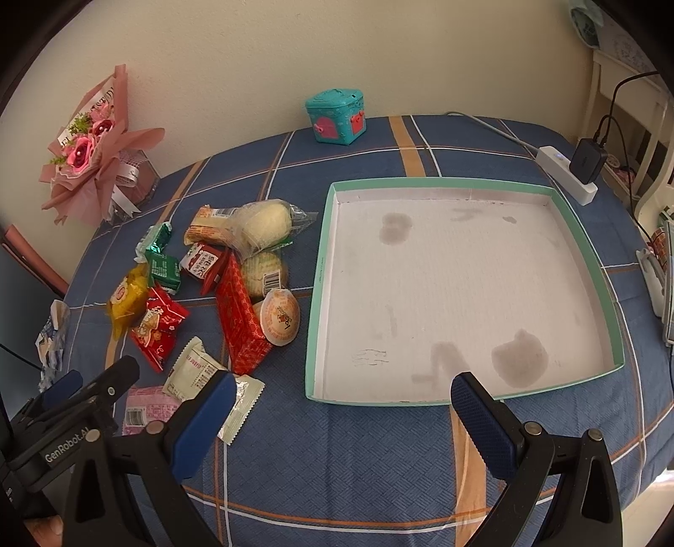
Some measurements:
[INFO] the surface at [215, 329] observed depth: 9.6in
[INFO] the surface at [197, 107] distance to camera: 14.4in
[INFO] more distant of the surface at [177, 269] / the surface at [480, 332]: The surface at [177, 269]
